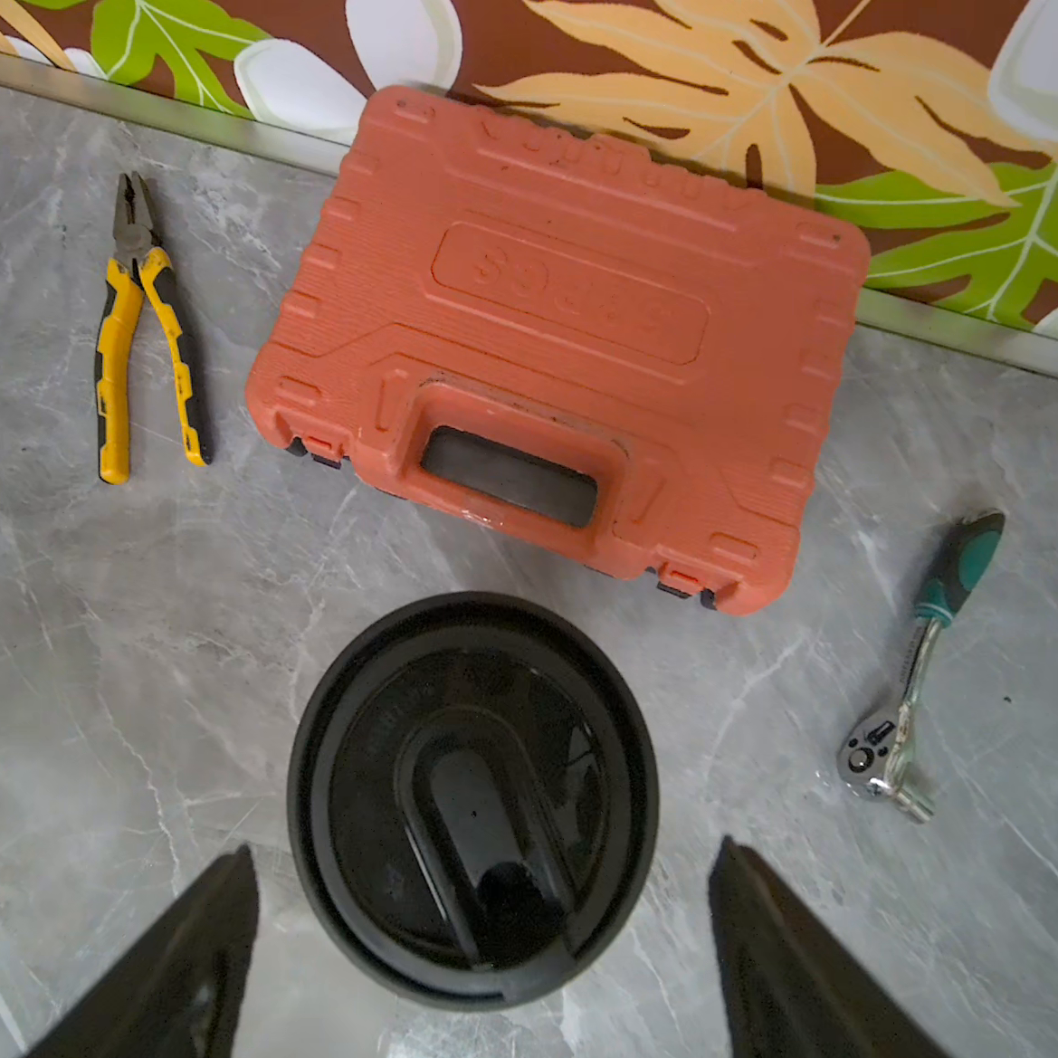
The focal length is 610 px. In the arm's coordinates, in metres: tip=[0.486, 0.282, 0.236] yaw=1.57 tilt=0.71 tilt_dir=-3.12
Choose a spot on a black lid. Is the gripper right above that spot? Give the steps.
Black lid: at (470, 789)
Spot straight below the gripper: (476, 839)
Offset right in the image ≈ -0.001 m
Offset up in the image ≈ 0.010 m
Image right, in the arm's axes = (cos(yaw), sin(yaw)) = (cos(1.57), sin(1.57)) = (0.001, 1.000)
Image up, in the arm's axes = (-sin(yaw), cos(yaw)) = (-1.000, 0.001)
Move = offset right · image right + offset up · image up = -0.001 · (0.001, 1.000) + 0.010 · (-1.000, 0.001) = (-0.010, -0.001) m
New position = tip + move = (0.486, 0.282) + (-0.010, -0.001) = (0.476, 0.281) m
Distance to move = √((-0.010)² + (-0.001)²) = 0.010 m
Lined up (within 0.02 m)? 0.010 < 0.02, so yes
